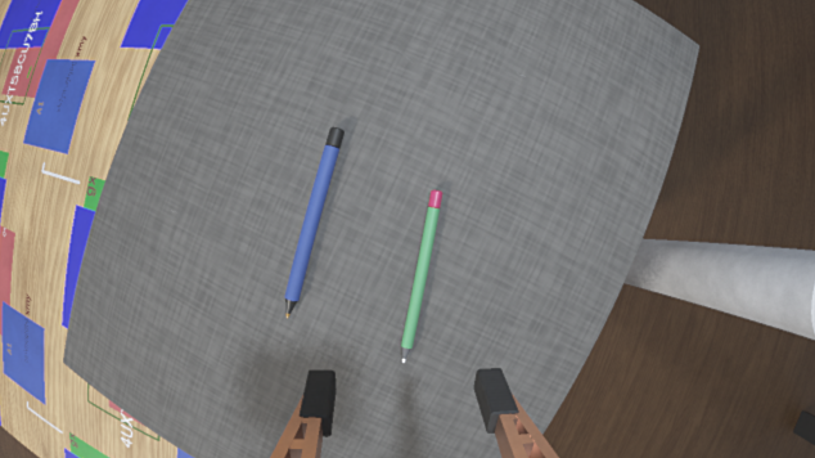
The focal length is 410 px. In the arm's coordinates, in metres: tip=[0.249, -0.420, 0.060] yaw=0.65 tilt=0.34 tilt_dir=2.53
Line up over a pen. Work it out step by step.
Pen: pixel (420, 272)
Spot straight below the gripper: (413, 298)
Gap right in the image ≈ 0.005 m
Gap up in the image ≈ 0.018 m
Image right, in the arm's axes = (cos(yaw), sin(yaw)) = (cos(0.65), sin(0.65)) = (0.796, 0.605)
Image up, in the arm's axes = (-sin(yaw), cos(yaw)) = (-0.605, 0.796)
Move = gap right × image right + gap up × image up = 0.005 × (0.796, 0.605) + 0.018 × (-0.605, 0.796) = (-0.007, 0.017) m
New position = tip + move = (0.249, -0.420) + (-0.007, 0.017) = (0.242, -0.403) m
Length of the move = √((-0.007)² + 0.017²) = 0.018 m
Lined up before the move (within 0.02 m)? 0.018 < 0.02, so yes
